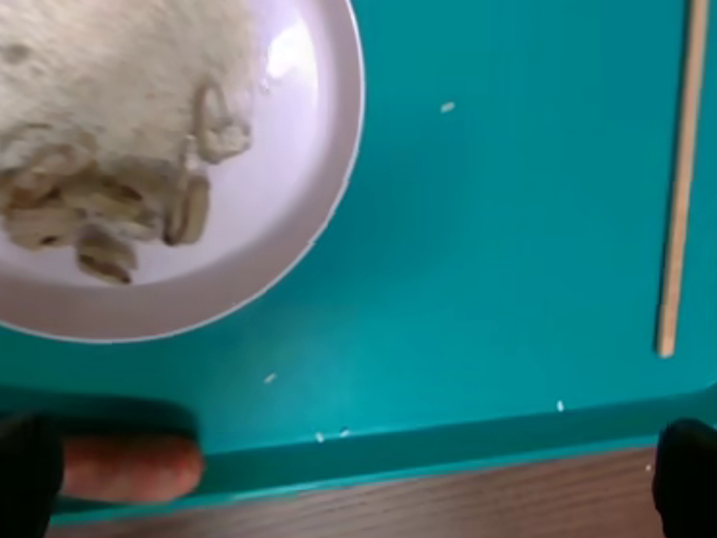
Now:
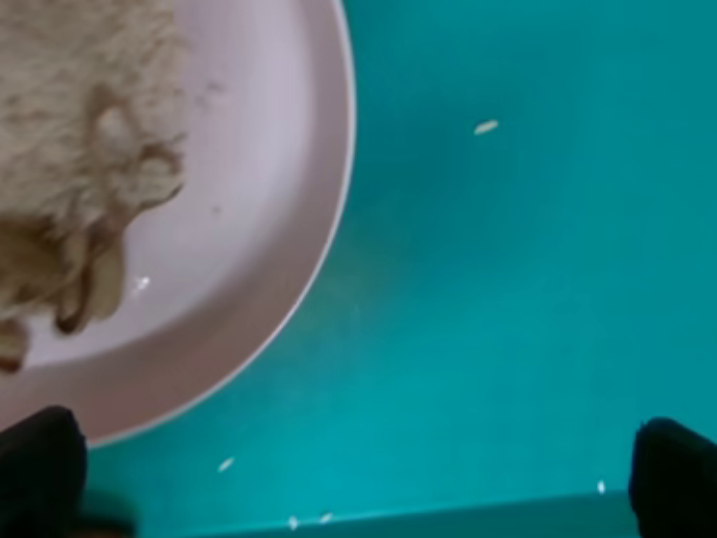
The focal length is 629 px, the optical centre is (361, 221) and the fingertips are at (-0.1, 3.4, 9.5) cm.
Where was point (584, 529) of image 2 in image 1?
[549, 439]
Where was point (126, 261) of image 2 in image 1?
[210, 197]
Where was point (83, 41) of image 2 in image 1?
[198, 46]
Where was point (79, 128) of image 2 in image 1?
[190, 103]
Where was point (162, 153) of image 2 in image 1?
[239, 123]
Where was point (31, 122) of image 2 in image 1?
[160, 98]
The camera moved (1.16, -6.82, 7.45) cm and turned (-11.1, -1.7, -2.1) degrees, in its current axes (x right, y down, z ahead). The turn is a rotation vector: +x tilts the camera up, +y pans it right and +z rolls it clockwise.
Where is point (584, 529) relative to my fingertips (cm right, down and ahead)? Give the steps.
In image 1: (549, 439)
Lens distortion: small
With the camera's turn undone = (549, 439) rotated by (11.1, 1.7, 2.1) degrees = (555, 318)
Disparity in y = 318 − 529 = -211 px
Pixels from centre = 318 − 221 = 97 px
Depth = (focal length × move down − pixels from centre × move ahead) ÷ disparity = (629 × (-6.82) − 97 × 7.45) ÷ (-211) = (-4289.78 − 722.65) ÷ (-211) = -5012.43 ÷ (-211) = 23.8 cm
Right of the camera = (x − centre x) × depth ÷ focal length = (584 − 361) × 23.8 ÷ 629 = 8.4 cm
Down from the camera = (y − centre y) × depth ÷ focal length = (529 − 221) × 23.8 ÷ 629 = 11.7 cm
Offset = (right, down, depth) − fingertips = (8.4, 11.7, 23.8) − (-0.1, 3.4, 9.5) = (8.5, 8.3, 14.3) cm
Between the fingers? no
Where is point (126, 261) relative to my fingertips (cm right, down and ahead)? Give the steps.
In image 1: (210, 197)
Lens distortion: small
With the camera's turn undone = (210, 197) rotated by (11.1, 1.7, 2.1) degrees = (229, 68)
Disparity in y = 68 − 261 = -193 px
Pixels from centre = 68 − 221 = -153 px
Depth = (focal length × move down − pixels from centre × move ahead) ÷ disparity = (629 × (-6.82) − (-153) × 7.45) ÷ (-193) = (-4289.78 − (-1139.85)) ÷ (-193) = -3149.93 ÷ (-193) = 16.3 cm
Right of the camera = (x − centre x) × depth ÷ focal length = (126 − 361) × 16.3 ÷ 629 = -6.1 cm
Down from the camera = (y − centre y) × depth ÷ focal length = (261 − 221) × 16.3 ÷ 629 = 1.0 cm
Offset = (right, down, depth) − fingertips = (-6.1, 1.0, 16.3) − (-0.1, 3.4, 9.5) = (-6.0, -2.4, 6.8) cm
Between the fingers? no
